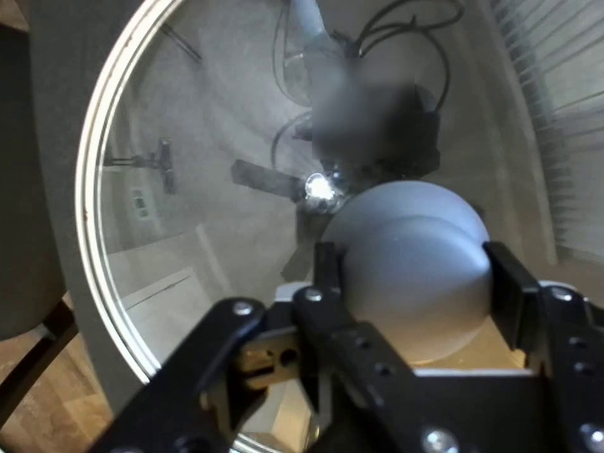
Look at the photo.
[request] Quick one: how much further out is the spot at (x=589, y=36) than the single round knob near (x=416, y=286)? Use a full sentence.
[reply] Compared with the single round knob near (x=416, y=286), the spot at (x=589, y=36) is farther from the lens by 3.2 cm.
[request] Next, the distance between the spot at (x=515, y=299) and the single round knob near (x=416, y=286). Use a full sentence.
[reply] The distance from the spot at (x=515, y=299) to the single round knob near (x=416, y=286) is 2.9 cm.
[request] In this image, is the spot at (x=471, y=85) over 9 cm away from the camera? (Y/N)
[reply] Y.
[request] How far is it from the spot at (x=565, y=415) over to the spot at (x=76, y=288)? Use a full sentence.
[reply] Going straight from the spot at (x=565, y=415) to the spot at (x=76, y=288) covers 23.5 cm.
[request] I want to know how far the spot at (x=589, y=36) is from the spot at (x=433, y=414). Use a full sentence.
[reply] The distance of the spot at (x=589, y=36) from the spot at (x=433, y=414) is about 16.9 cm.
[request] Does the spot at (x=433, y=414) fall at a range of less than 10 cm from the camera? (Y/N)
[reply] Y.
